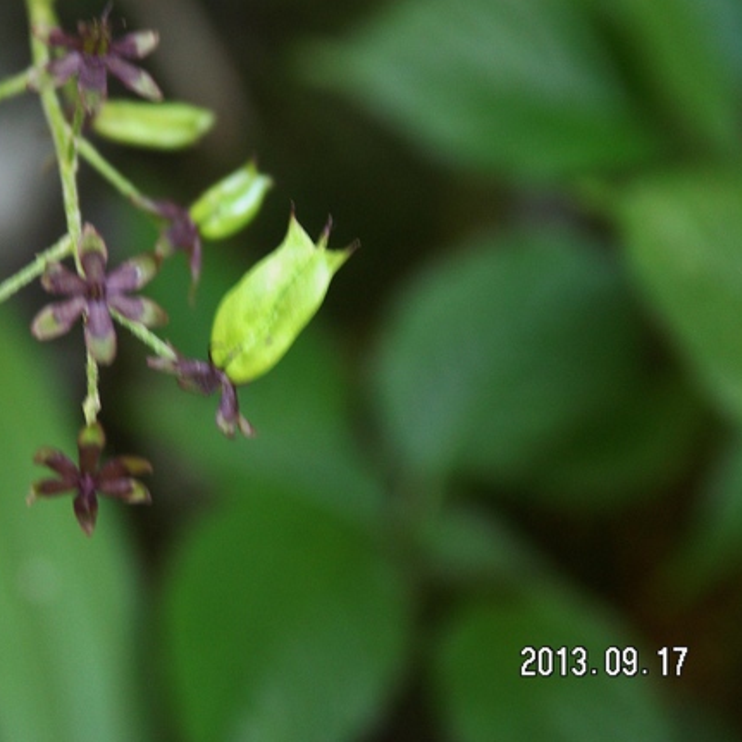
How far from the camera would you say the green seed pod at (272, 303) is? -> 13 centimetres
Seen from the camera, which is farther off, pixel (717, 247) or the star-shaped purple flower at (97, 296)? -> pixel (717, 247)
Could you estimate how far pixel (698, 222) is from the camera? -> 22 centimetres
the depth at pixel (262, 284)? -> 13 centimetres
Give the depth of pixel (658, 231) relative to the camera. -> 22 centimetres
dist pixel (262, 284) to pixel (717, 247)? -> 10 centimetres
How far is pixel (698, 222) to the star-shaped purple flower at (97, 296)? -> 11 centimetres
